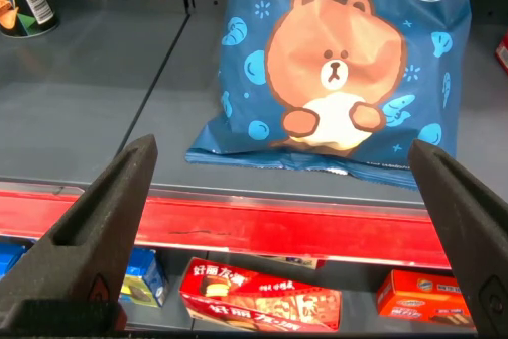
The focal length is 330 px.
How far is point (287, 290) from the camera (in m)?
0.451
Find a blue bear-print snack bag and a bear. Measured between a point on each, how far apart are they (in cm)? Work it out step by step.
Blue bear-print snack bag: at (340, 75), depth: about 17.6 cm
Bear: at (336, 50), depth: about 17.2 cm
Offset across the image: about 1.2 cm
Depth offset = 17.6 - 17.2 = 0.4 cm
Straight-line distance = sqrt(offset across the image^2 + depth offset^2) = sqrt(1.2^2 + 0.4^2) = 1.3 cm
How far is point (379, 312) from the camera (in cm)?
51.3
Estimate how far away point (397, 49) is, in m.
0.173
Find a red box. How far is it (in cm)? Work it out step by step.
Position in the image: (248, 300)
Edge pixels: (181, 284), (338, 321)
Size in pixels = sqrt((338 - 181)^2 + (321 - 284)^2) = 161 px
Physical size: about 21.8 cm
Depth = focal length * physical size / size in pixels = 330 * 21.8 / 161 = 44.7 cm
